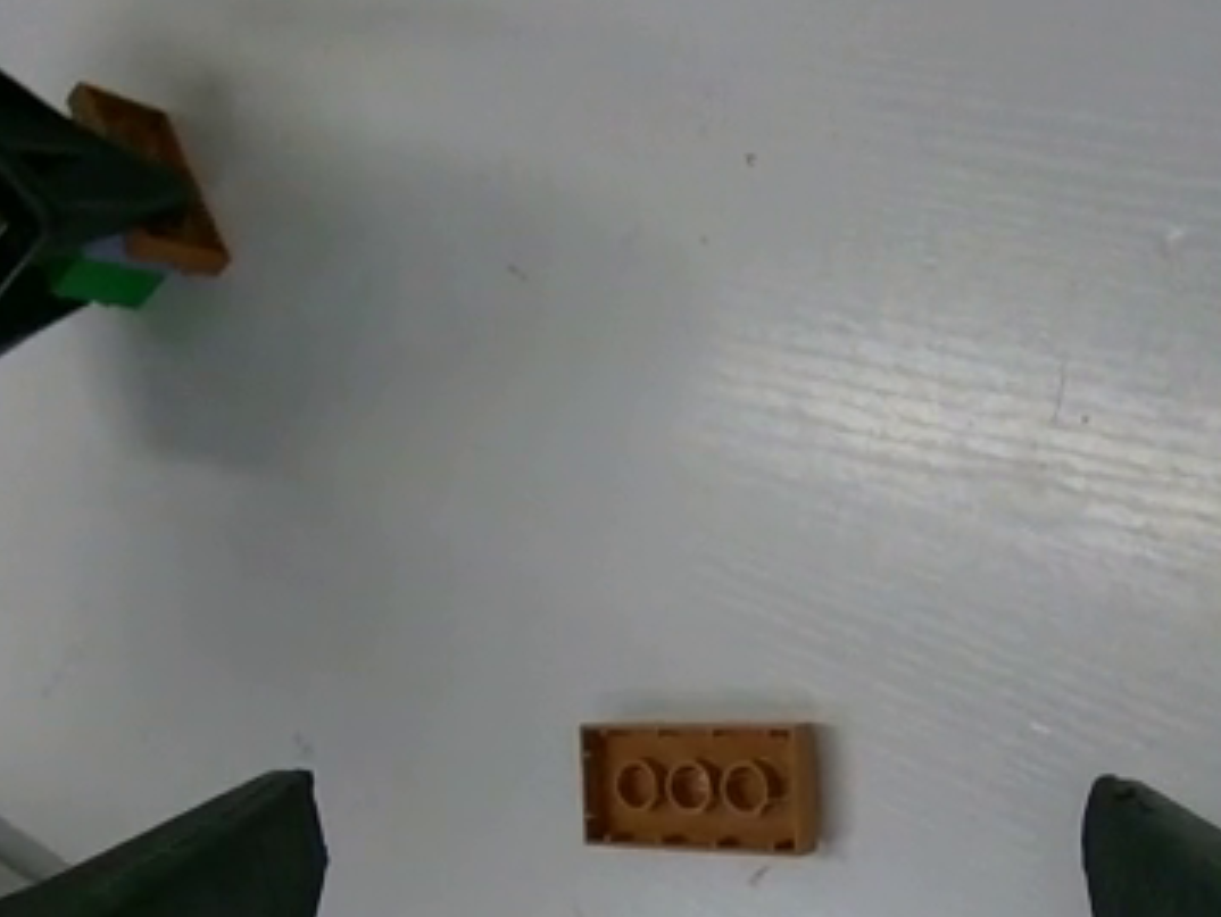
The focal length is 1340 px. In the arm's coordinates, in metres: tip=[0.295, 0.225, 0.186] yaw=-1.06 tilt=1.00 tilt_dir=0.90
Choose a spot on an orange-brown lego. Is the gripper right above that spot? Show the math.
Orange-brown lego: pixel (731, 789)
Going straight down, the gripper lands at: (1119, 738)
Gap right in the image ~ -0.093 m
Gap up in the image ~ -0.014 m
Image right, in the arm's axes = (cos(yaw), sin(yaw)) = (cos(-1.06), sin(-1.06)) = (0.489, -0.872)
Image up, in the arm's axes = (-sin(yaw), cos(yaw)) = (0.872, 0.489)
Move = gap right * image right + gap up * image up = -0.093 * (0.489, -0.872) + (-0.014) * (0.872, 0.489) = (-0.058, 0.074) m
Goal = tip + move = (0.295, 0.225) + (-0.058, 0.074) = (0.237, 0.299) m
Distance to move = sqrt((-0.058)**2 + 0.074**2) = 0.094 m
Lined up (within 0.02 m)? 0.094 >= 0.02, so no
